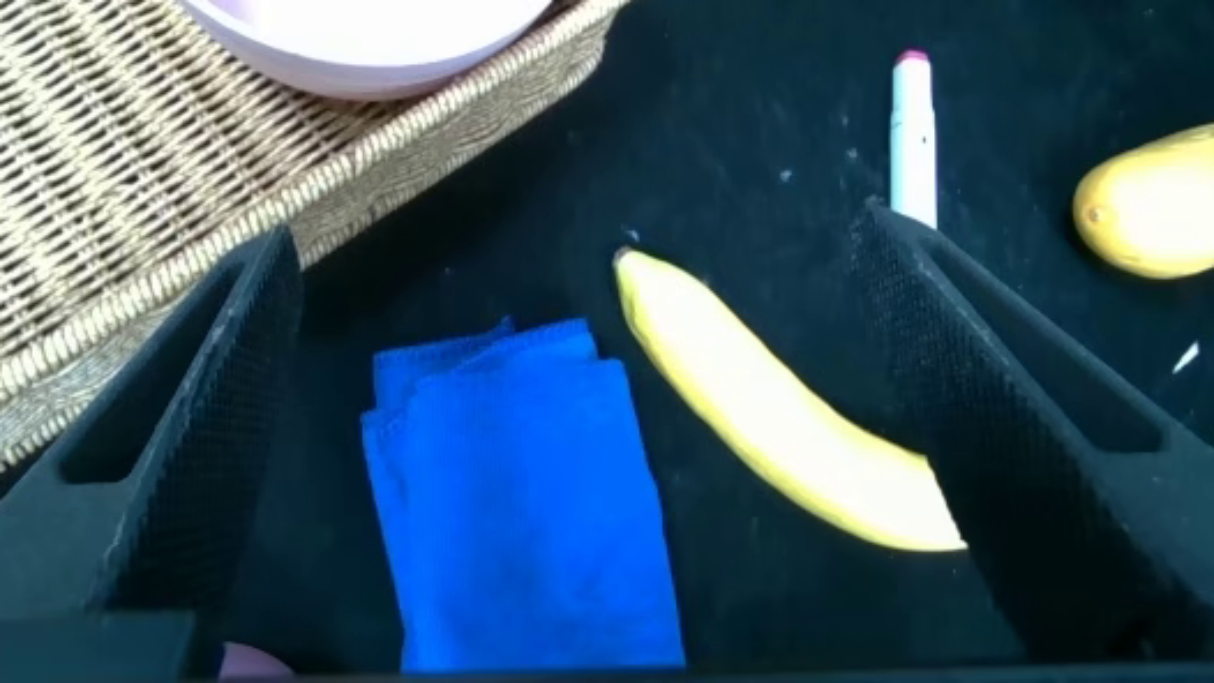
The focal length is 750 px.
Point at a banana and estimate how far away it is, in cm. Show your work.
Location: (783, 407)
Endpoints: (619, 292), (948, 550)
Apparent size = √((948 - 619)² + (550 - 292)²) = 418 px
True size ≈ 15.1 cm
Depth = focal length · true size / apparent size = 750 · 15.1 / 418 = 27.1 cm
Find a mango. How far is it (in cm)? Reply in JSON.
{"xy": [1175, 199], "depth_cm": 30.7}
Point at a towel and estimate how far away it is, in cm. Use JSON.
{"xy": [518, 499], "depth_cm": 23.2}
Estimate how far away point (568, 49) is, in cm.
26.3
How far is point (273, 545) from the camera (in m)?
0.250
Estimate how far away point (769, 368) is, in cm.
27.1
